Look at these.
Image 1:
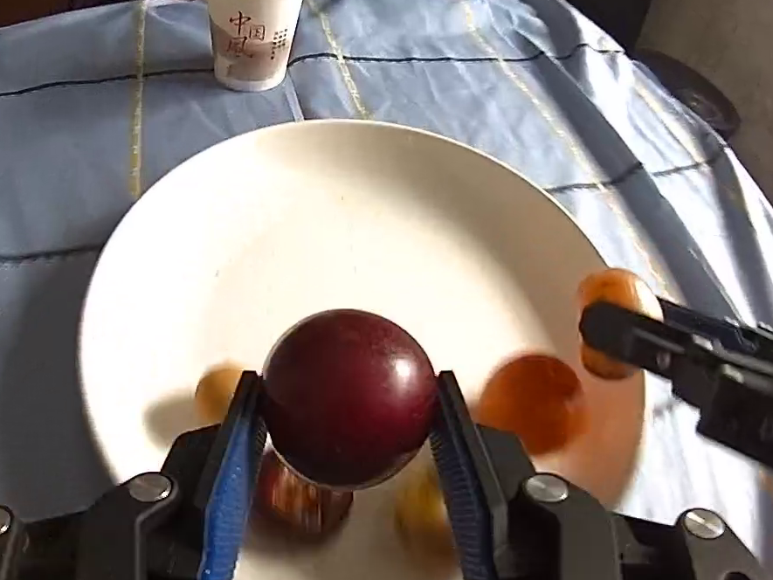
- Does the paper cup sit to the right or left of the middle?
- Left.
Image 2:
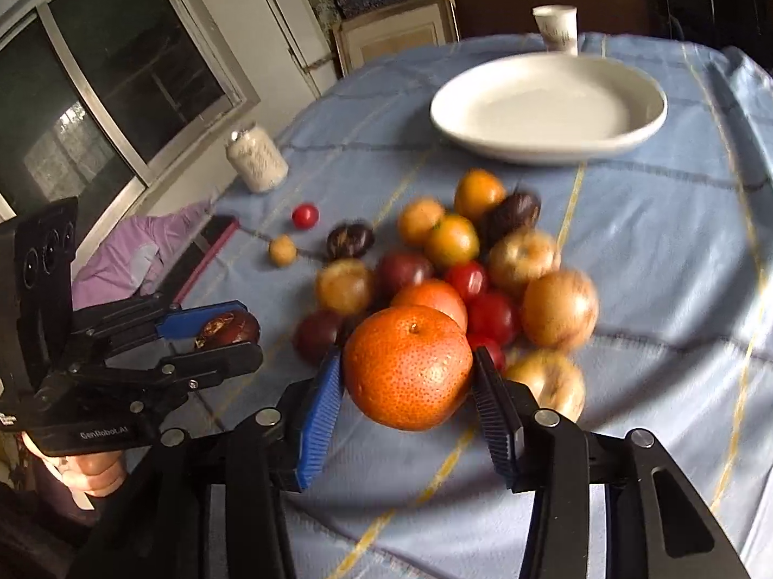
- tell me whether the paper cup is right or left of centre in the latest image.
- Right.
